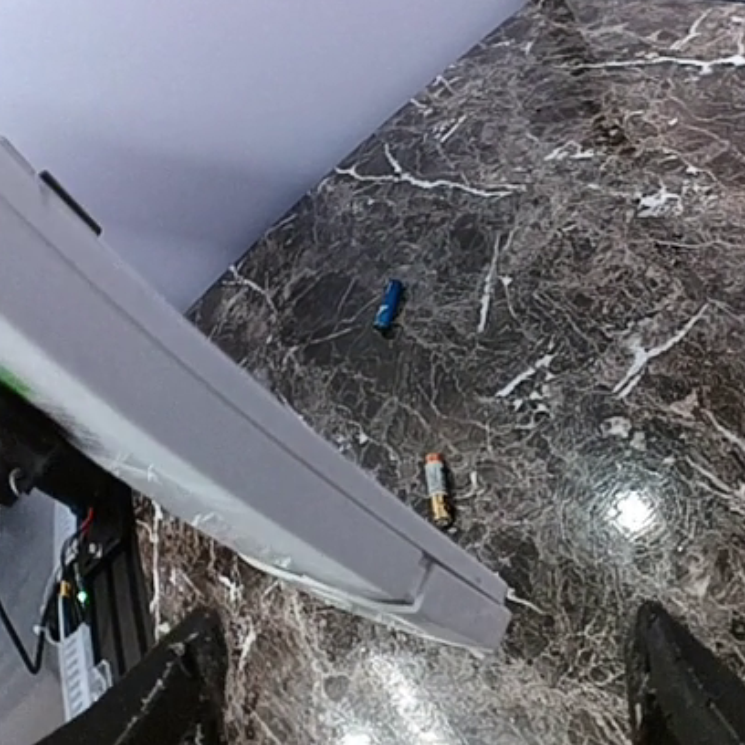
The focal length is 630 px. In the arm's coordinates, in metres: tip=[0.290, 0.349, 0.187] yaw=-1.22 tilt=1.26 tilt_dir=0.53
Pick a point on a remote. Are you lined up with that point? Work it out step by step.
Remote: at (130, 377)
Spot straight below the gripper: (651, 721)
Offset right in the picture ≈ -0.002 m
Offset up in the picture ≈ 0.014 m
Picture right, in the arm's axes = (cos(yaw), sin(yaw)) = (cos(-1.22), sin(-1.22)) = (0.344, -0.939)
Picture up, in the arm's axes = (-sin(yaw), cos(yaw)) = (0.939, 0.344)
Move = offset right · picture right + offset up · picture up = -0.002 · (0.344, -0.939) + 0.014 · (0.939, 0.344) = (0.012, 0.007) m
Target = tip + move = (0.290, 0.349) + (0.012, 0.007) = (0.302, 0.356) m
Length of the move = √(0.012² + 0.007²) = 0.014 m
Lined up (within 0.02 m)? 0.014 < 0.02, so yes
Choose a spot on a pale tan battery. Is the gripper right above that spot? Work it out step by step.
Pale tan battery: at (437, 486)
Spot straight below the gripper: (651, 721)
Offset right in the picture ≈ -0.093 m
Offset up in the picture ≈ 0.139 m
Picture right, in the arm's axes = (cos(yaw), sin(yaw)) = (cos(-1.22), sin(-1.22)) = (0.344, -0.939)
Picture up, in the arm's axes = (-sin(yaw), cos(yaw)) = (0.939, 0.344)
Move = offset right · picture right + offset up · picture up = -0.093 · (0.344, -0.939) + 0.139 · (0.939, 0.344) = (0.099, 0.135) m
Target = tip + move = (0.290, 0.349) + (0.099, 0.135) = (0.389, 0.484) m
Length of the move = √(0.099² + 0.135²) = 0.167 m
Lined up (within 0.02 m)? 0.167 ≥ 0.02, so no
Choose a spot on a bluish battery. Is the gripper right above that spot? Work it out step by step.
Bluish battery: at (388, 305)
Spot straight below the gripper: (651, 721)
Offset right in the picture ≈ -0.132 m
Offset up in the picture ≈ 0.300 m
Picture right, in the arm's axes = (cos(yaw), sin(yaw)) = (cos(-1.22), sin(-1.22)) = (0.344, -0.939)
Picture up, in the arm's axes = (-sin(yaw), cos(yaw)) = (0.939, 0.344)
Move = offset right · picture right + offset up · picture up = -0.132 · (0.344, -0.939) + 0.300 · (0.939, 0.344) = (0.236, 0.227) m
Target = tip + move = (0.290, 0.349) + (0.236, 0.227) = (0.526, 0.576) m
Length of the move = √(0.236² + 0.227²) = 0.327 m
Lined up (within 0.02 m)? 0.327 ≥ 0.02, so no
